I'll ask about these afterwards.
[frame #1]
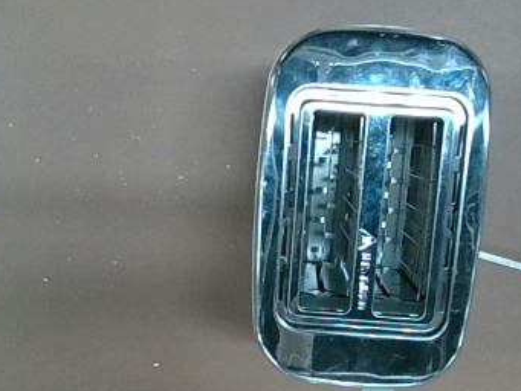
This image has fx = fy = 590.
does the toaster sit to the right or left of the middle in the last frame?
right
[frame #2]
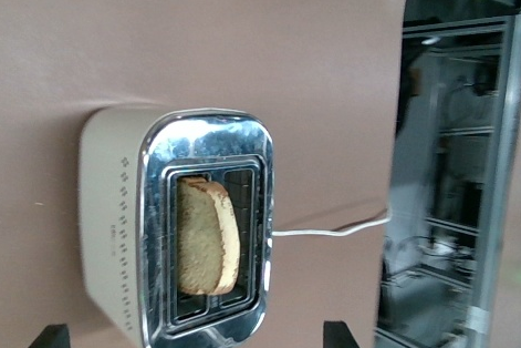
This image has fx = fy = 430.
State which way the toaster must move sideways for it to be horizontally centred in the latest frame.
right
